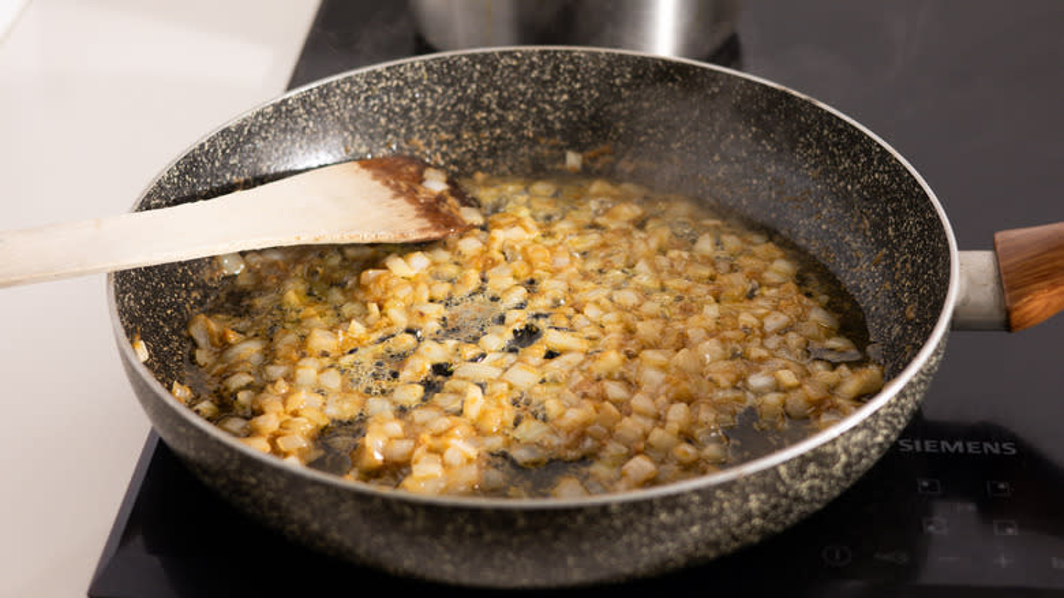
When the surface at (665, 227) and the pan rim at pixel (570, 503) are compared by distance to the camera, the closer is the pan rim at pixel (570, 503).
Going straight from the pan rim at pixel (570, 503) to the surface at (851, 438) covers 8.7cm.
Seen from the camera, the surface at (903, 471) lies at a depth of 46.8cm.
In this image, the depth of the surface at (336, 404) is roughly 49.9cm.
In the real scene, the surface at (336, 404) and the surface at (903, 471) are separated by 19.3cm, point to point.
